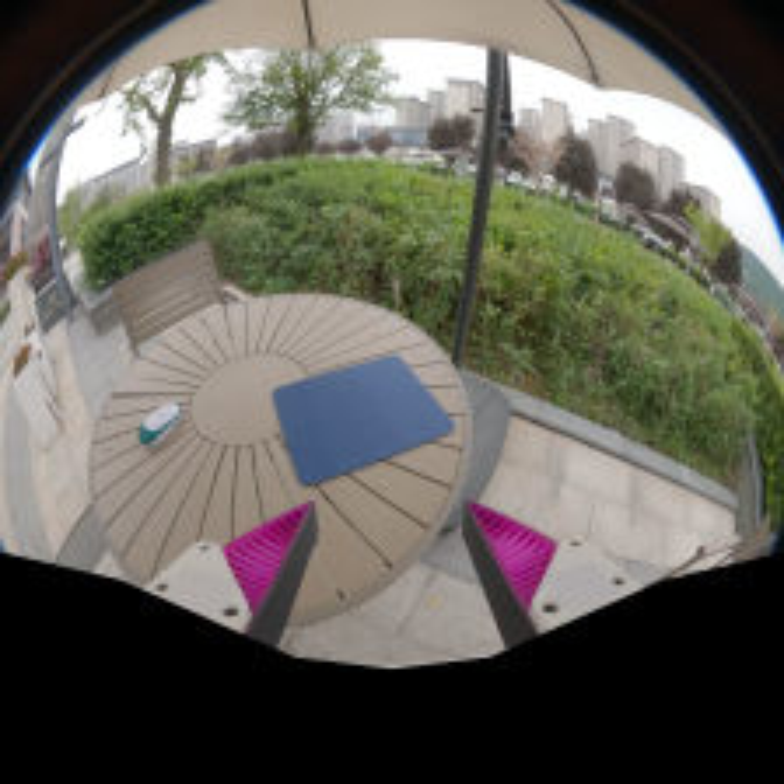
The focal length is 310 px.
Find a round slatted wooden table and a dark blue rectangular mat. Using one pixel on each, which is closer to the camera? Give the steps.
Round slatted wooden table: at (246, 491), depth ≈ 37.7 cm
Dark blue rectangular mat: at (362, 418), depth ≈ 48.3 cm
Depths: 37.7 < 48.3
Closer: round slatted wooden table
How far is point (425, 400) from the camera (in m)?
0.518
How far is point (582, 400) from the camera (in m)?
1.517
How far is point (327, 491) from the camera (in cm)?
39.0
